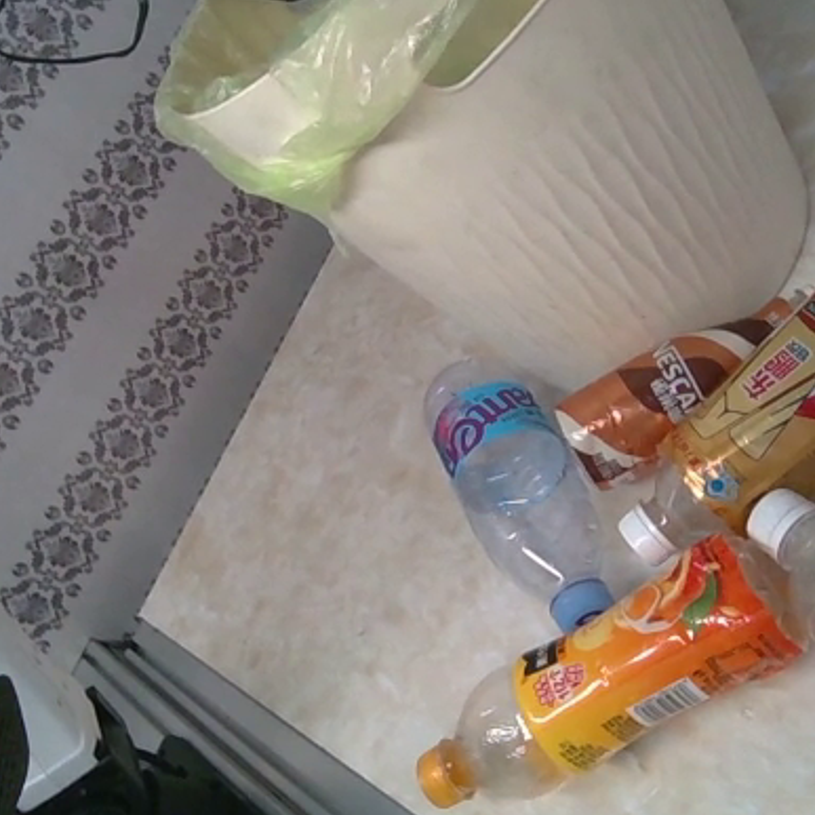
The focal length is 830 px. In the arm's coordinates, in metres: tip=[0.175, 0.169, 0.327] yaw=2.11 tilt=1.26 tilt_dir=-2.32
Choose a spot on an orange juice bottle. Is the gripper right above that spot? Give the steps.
Orange juice bottle: at (658, 670)
Going straight down, the gripper lands: right of the picture
Error right in the picture ≈ -0.089 m
Error up in the picture ≈ 0.110 m
Picture right, in the arm's axes = (cos(yaw), sin(yaw)) = (cos(2.11), sin(2.11)) = (-0.513, 0.858)
Picture up, in the arm's axes = (-sin(yaw), cos(yaw)) = (-0.858, -0.513)
Move = error right × picture right + error up × picture up = -0.089 × (-0.513, 0.858) + 0.110 × (-0.858, -0.513) = (-0.049, -0.133) m
Goal = tip + move = (0.175, 0.169) + (-0.049, -0.133) = (0.126, 0.036) m
Distance to move = √((-0.049)² + (-0.133)²) = 0.142 m
Lined up (within 0.02 m)? 0.142 ≥ 0.02, so no
